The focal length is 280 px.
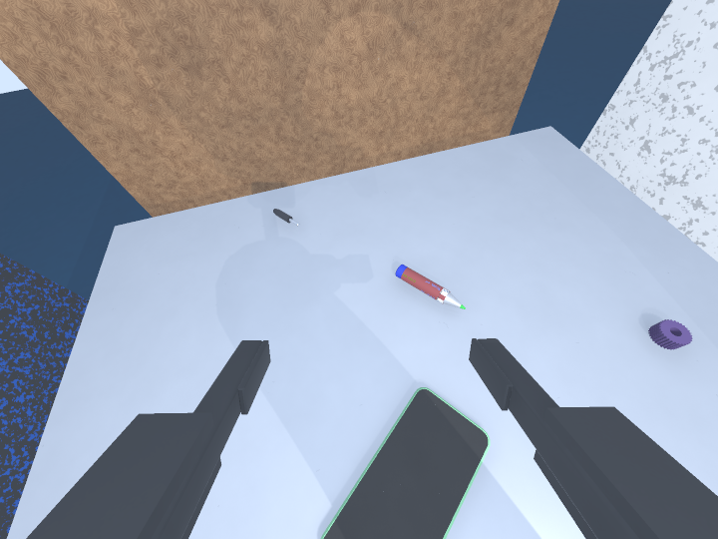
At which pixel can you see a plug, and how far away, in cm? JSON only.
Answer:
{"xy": [284, 217], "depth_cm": 39.8}

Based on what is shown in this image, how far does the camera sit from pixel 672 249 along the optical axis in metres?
0.33

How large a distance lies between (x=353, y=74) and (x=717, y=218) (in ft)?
1.82

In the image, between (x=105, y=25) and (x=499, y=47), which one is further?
(x=499, y=47)

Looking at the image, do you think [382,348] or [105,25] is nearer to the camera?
[382,348]

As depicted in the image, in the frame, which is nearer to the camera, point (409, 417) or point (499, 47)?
point (409, 417)

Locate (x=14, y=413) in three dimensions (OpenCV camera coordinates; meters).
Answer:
(-0.492, 0.206, 0.402)

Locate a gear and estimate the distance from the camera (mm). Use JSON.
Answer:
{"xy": [670, 334], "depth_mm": 262}

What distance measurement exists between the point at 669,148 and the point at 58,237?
2778 millimetres

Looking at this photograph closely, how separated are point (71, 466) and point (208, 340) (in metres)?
0.15

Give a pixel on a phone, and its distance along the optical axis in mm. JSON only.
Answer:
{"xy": [415, 475], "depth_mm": 224}

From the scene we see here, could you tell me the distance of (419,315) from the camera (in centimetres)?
30.8

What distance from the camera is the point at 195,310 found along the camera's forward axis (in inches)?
13.20

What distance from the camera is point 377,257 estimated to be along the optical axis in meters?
0.36

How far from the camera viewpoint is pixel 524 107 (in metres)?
2.21

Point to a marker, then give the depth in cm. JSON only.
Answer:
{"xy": [427, 286], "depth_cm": 31.0}

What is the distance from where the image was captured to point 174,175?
1.626ft

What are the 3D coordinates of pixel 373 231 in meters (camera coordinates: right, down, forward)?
(0.020, -0.052, 0.382)

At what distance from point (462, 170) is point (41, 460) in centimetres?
58.7

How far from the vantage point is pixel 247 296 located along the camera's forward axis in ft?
1.12

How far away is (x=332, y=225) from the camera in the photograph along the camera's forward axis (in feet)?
1.29
